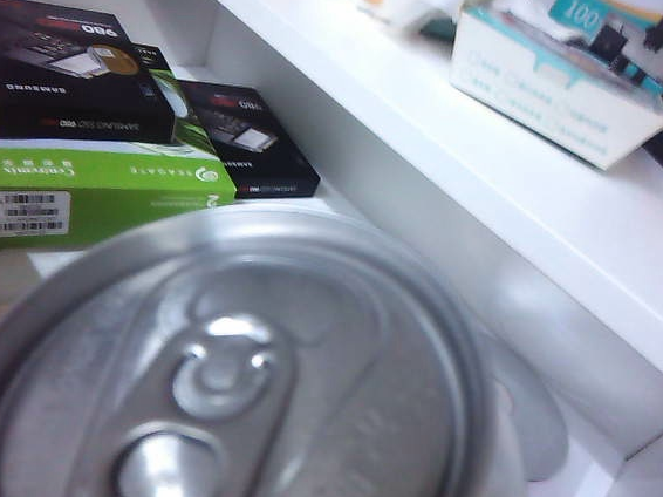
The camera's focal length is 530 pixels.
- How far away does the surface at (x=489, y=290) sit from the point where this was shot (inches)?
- About 15.9 in
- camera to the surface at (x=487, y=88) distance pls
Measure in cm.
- About 30.9 cm
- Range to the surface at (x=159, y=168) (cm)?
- About 32.3 cm
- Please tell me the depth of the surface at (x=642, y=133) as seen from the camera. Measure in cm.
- About 28.4 cm
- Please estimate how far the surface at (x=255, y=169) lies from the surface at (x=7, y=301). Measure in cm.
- About 20.3 cm
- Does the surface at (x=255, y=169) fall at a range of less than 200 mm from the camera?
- No
